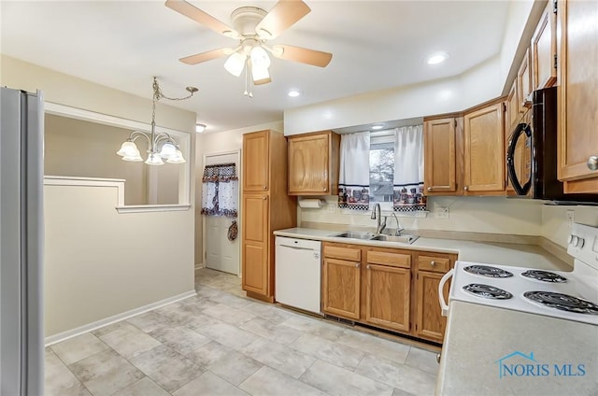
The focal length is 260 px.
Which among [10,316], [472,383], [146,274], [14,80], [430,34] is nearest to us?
[472,383]

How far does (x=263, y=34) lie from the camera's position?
1.52 meters

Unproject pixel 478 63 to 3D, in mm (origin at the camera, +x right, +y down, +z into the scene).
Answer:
(1528, -1147, 2203)

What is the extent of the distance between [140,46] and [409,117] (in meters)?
2.49

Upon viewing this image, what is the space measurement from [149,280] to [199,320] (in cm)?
84

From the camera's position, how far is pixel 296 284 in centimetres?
304

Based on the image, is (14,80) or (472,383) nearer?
(472,383)

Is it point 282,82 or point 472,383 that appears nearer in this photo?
point 472,383

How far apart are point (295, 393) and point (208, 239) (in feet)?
11.9

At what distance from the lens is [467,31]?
1.79 metres

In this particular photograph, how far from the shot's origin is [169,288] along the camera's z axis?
3.28m

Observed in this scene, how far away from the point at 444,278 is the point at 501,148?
4.12ft

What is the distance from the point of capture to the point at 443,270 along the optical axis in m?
2.23

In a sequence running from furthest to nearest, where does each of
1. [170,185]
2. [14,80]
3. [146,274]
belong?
[170,185]
[146,274]
[14,80]

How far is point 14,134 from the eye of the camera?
758 mm

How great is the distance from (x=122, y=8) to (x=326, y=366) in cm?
286

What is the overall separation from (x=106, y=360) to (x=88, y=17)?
253 cm

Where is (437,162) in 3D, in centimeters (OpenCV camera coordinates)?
(138, -36, 258)

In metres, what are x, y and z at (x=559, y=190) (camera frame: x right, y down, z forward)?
(0.89, -0.03, 0.88)

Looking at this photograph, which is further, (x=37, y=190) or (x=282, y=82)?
(x=282, y=82)

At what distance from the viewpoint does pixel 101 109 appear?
2721 millimetres

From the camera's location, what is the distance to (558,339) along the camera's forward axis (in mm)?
794

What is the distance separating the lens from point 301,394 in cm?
174
